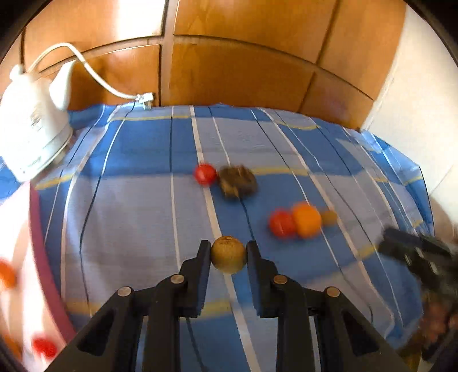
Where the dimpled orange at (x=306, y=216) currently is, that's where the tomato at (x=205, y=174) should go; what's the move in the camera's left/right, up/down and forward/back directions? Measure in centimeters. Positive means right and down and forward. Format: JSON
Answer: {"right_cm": 10.8, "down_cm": 4.5, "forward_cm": -1.8}
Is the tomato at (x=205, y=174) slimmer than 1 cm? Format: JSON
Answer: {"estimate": false}
